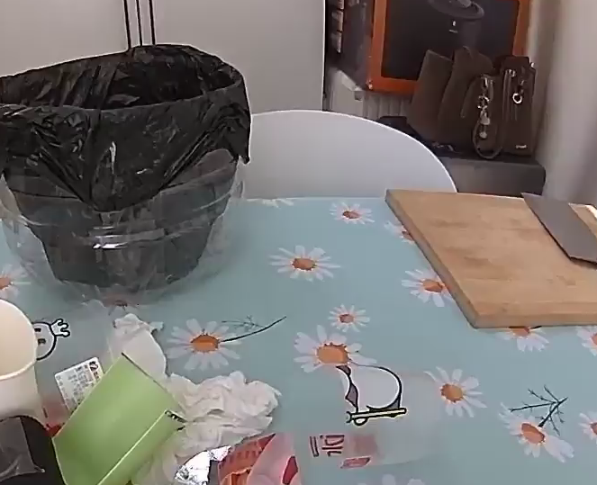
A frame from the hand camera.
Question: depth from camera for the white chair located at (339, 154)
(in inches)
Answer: 30.4 in

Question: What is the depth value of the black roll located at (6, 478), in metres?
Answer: 0.235 m

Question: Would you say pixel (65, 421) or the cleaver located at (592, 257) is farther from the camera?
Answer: The cleaver located at (592, 257)

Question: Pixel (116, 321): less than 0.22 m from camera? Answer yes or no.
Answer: No

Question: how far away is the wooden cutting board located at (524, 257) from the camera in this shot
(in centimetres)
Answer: 60.6 cm

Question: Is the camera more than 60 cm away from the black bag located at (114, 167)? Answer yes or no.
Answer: No

